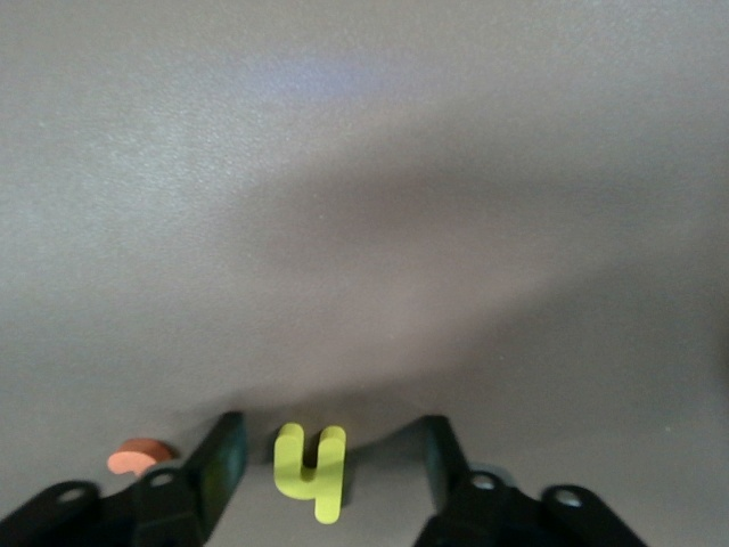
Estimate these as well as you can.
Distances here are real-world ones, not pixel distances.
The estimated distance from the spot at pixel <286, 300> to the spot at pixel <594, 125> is 10.8 cm.
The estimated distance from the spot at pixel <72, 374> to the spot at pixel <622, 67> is 19.9 cm.
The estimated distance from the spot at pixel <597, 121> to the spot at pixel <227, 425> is 14.9 cm.
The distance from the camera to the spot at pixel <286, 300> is 14.2 cm.
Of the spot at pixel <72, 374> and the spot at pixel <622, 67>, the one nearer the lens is the spot at pixel <622, 67>.
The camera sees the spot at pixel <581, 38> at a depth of 12.6 cm.
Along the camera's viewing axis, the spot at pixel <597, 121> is 13.0 cm out.
